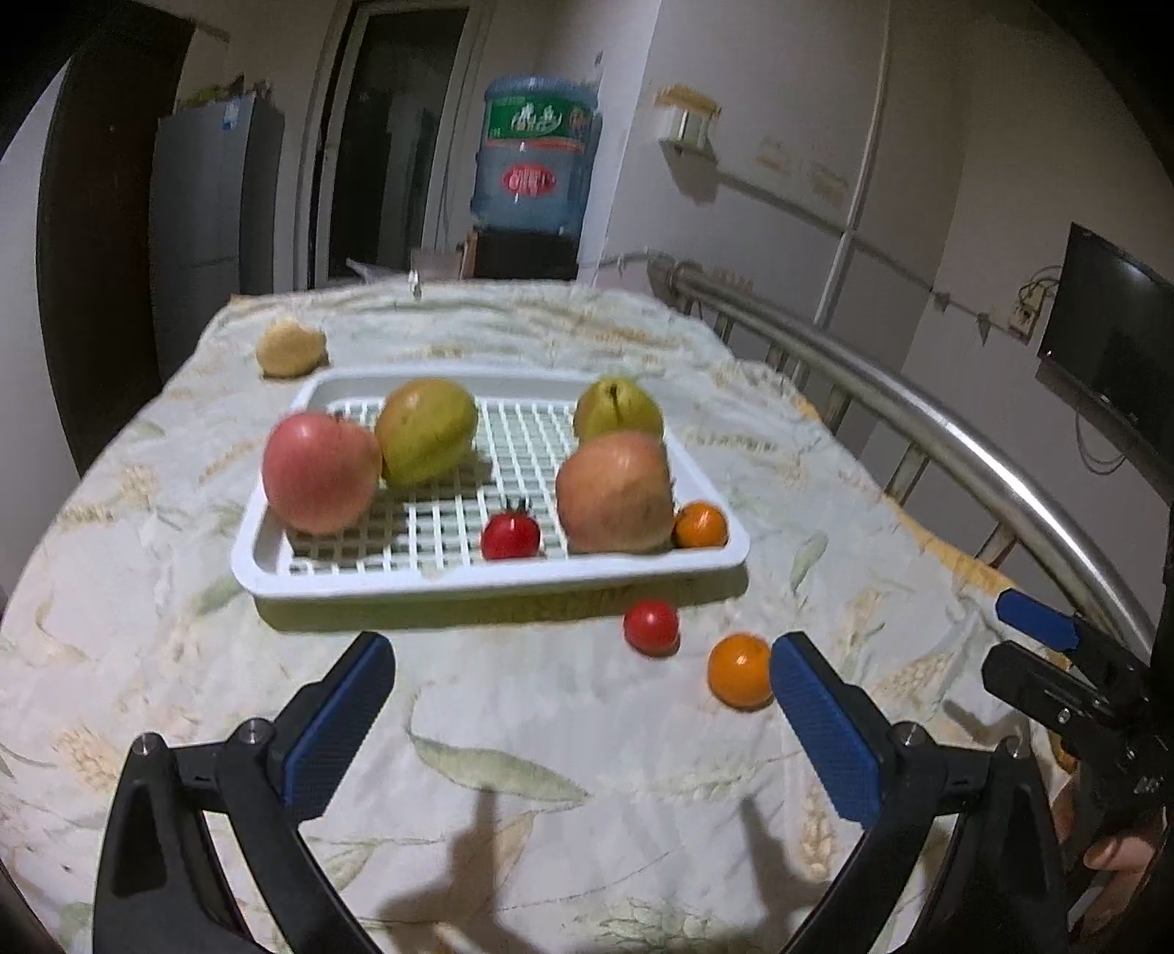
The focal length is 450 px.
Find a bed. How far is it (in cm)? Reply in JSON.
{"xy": [514, 734], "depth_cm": 18.6}
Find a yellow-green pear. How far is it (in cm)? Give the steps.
Pixel: (618, 411)
Edge pixels: (575, 410), (657, 406)
Size in pixels = sqrt((657 - 575)^2 + (410 - 406)^2) = 82 px
Actual size: about 6.2 cm
Depth = focal length * actual size / size in pixels = 450 * 6.2 / 82 = 34.0 cm
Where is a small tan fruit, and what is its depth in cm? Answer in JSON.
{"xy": [290, 349], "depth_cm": 38.3}
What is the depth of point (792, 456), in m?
0.44
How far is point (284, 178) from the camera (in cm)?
144.1
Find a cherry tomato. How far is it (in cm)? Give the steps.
Pixel: (511, 536)
Edge pixels: (481, 536), (540, 531)
Size in pixels = sqrt((540 - 481)^2 + (536 - 531)^2) = 59 px
Actual size: about 3.3 cm
Depth = focal length * actual size / size in pixels = 450 * 3.3 / 59 = 25.2 cm
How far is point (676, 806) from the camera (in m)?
0.17
